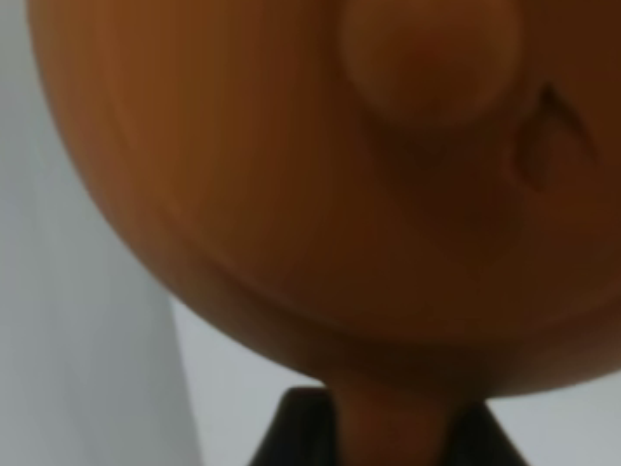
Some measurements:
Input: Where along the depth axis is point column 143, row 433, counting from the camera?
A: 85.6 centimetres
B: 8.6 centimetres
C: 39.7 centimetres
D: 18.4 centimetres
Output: C
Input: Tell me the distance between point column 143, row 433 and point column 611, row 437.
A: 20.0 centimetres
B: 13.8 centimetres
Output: A
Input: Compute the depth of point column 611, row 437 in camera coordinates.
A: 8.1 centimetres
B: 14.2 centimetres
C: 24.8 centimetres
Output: C
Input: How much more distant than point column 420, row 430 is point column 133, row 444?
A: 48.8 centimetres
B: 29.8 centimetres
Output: B
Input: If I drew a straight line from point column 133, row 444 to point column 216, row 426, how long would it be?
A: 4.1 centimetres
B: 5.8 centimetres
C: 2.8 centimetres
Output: B
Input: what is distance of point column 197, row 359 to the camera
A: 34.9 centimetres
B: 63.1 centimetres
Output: A
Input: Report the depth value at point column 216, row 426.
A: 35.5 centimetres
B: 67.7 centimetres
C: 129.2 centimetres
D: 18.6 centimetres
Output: A
